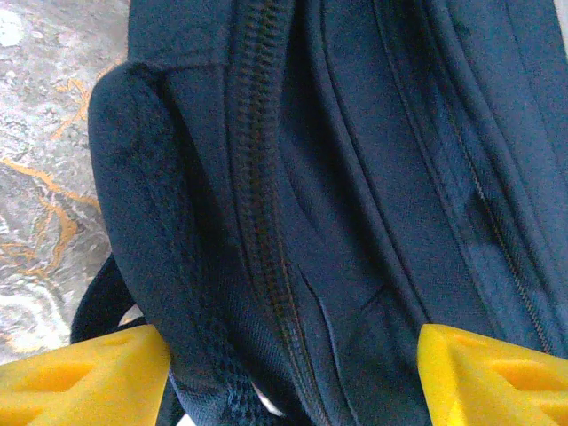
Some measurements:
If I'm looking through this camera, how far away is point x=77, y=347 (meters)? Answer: Around 0.076 m.
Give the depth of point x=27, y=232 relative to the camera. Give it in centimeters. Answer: Approximately 11.3 cm.
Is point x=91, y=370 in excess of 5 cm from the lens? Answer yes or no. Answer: Yes
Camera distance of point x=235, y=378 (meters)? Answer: Estimated at 0.091 m.
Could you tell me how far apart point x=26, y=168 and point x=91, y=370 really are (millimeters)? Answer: Estimated: 75 mm.
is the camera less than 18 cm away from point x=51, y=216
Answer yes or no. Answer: Yes
